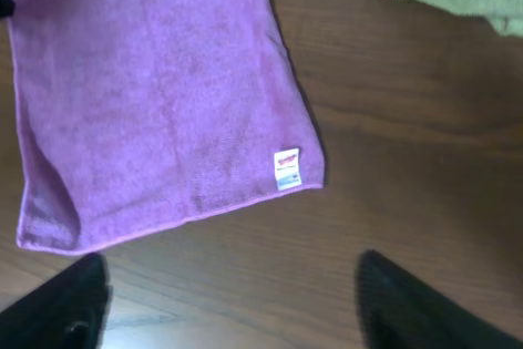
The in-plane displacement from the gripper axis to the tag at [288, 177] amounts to 5.2 centimetres right and 8.2 centimetres down.
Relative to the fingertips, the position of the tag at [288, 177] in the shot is higher.
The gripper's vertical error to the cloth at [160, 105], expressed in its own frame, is 3.5 centimetres down.
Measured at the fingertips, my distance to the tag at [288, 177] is 22.3 centimetres.
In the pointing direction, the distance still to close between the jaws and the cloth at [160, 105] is 25.9 centimetres.
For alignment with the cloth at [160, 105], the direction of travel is left.
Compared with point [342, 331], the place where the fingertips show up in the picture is higher.
